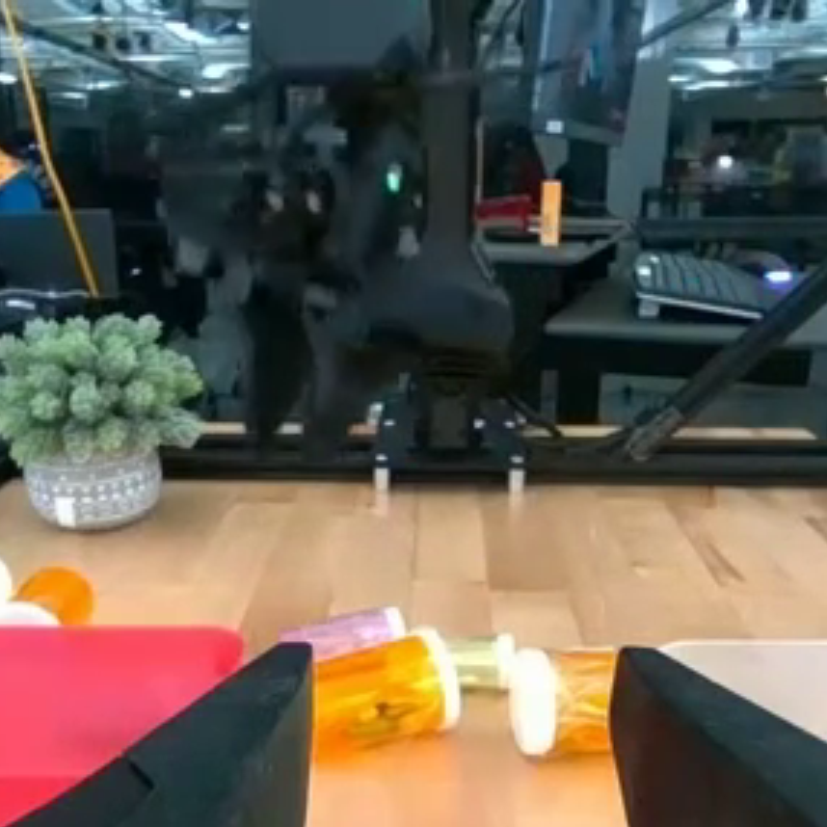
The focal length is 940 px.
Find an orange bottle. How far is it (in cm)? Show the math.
Location: (386, 689)
Endpoints: (371, 648), (391, 738)
Size in pixels = sqrt((391 - 371)^2 + (738 - 648)^2) = 92 px
True size ≈ 4.1 cm
Distance from the camera = focal length * true size / size in pixels = 940 * 4.1 / 92 = 41.9 cm
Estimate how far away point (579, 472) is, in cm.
76.7
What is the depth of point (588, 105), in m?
1.221
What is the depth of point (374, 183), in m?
0.380
